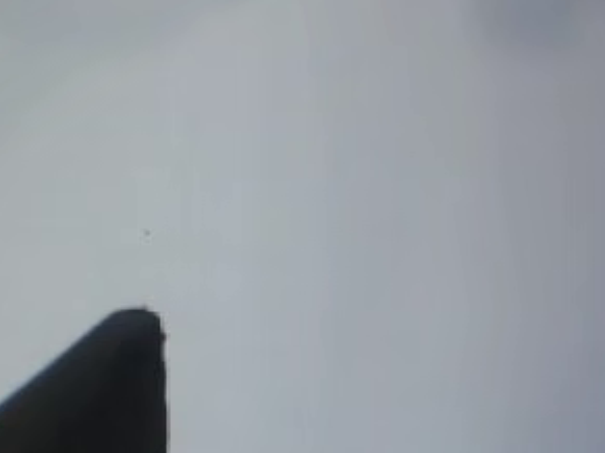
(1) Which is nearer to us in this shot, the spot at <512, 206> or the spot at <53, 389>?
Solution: the spot at <53, 389>
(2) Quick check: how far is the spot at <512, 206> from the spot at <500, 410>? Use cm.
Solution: 5.4 centimeters
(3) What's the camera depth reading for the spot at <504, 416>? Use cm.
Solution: 27.4 centimeters
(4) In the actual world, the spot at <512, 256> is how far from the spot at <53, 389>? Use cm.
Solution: 18.2 centimeters
